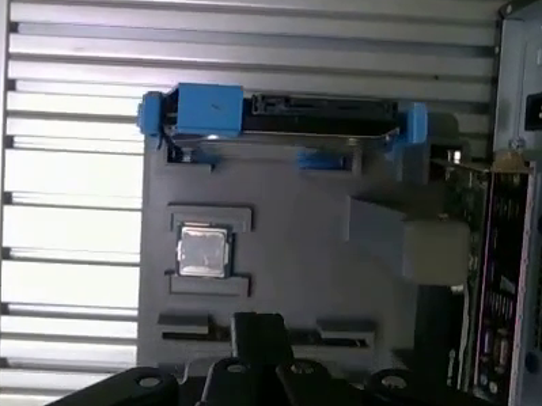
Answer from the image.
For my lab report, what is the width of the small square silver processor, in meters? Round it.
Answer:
Somewhere near 0.03 metres.
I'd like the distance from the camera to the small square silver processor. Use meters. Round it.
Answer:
0.36 metres.
